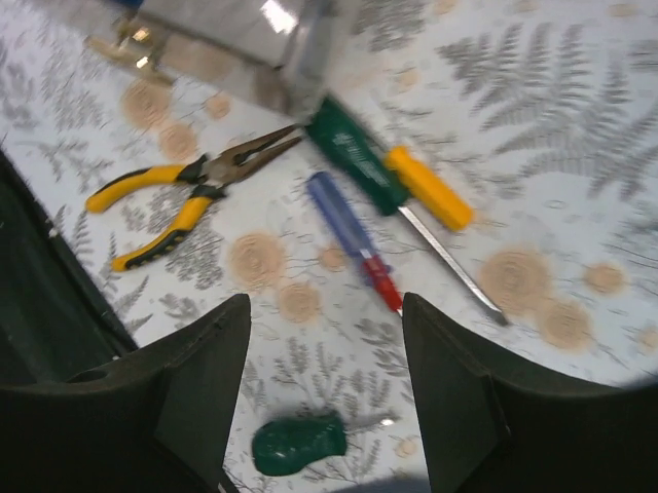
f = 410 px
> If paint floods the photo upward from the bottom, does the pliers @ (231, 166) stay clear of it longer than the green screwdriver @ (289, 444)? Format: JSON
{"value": "yes"}
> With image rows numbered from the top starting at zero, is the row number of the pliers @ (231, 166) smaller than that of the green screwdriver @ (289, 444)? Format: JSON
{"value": "yes"}
